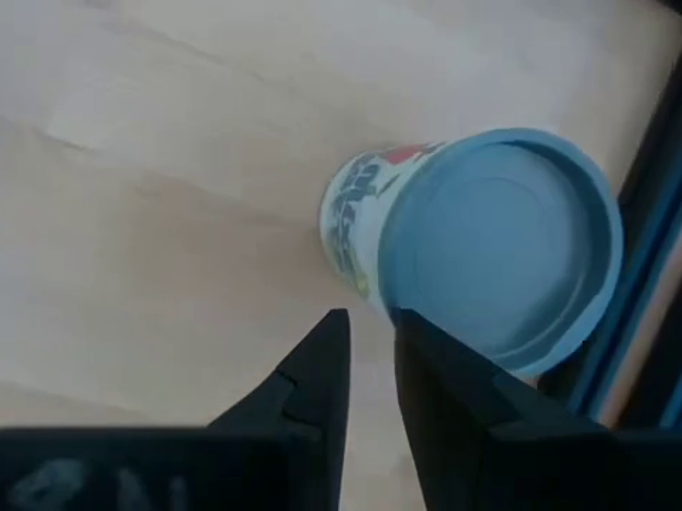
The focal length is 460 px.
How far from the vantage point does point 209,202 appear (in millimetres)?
174

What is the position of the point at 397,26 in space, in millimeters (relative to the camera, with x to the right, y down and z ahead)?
(22, -89, 178)

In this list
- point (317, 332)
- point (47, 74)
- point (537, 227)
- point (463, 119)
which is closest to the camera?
point (317, 332)

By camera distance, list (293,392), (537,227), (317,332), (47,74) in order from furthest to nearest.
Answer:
(47,74)
(537,227)
(317,332)
(293,392)

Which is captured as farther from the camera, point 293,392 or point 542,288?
point 542,288

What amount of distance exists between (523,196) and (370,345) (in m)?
0.103

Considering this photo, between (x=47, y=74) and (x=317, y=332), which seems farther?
(x=47, y=74)

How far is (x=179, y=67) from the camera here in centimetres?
16.3

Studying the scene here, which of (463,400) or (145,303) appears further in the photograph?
(145,303)

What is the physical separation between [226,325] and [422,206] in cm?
10.6

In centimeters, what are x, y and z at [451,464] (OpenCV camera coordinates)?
(1.8, 3.4, 7.5)

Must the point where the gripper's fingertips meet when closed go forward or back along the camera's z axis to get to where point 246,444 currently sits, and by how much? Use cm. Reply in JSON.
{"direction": "back", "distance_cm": 7.6}

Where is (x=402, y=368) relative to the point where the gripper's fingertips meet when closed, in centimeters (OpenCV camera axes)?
(0.5, 0.7, -0.9)

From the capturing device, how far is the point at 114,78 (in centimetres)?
15.9

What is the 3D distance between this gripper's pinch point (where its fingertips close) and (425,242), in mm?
25

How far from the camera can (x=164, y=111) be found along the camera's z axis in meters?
0.165

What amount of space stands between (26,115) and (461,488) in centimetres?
17.5

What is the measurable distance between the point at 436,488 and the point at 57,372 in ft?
0.510

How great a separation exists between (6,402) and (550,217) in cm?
20.1

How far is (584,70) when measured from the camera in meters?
0.199

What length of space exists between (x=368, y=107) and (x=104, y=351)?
0.141m

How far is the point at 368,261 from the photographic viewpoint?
0.124 m

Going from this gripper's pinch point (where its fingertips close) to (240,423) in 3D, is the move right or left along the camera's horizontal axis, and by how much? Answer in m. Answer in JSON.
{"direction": "left", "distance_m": 0.021}

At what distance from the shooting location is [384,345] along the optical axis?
0.661 ft

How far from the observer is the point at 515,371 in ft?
0.393

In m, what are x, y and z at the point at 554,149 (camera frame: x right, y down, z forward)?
(0.053, -0.026, 0.114)

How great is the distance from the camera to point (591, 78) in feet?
0.657
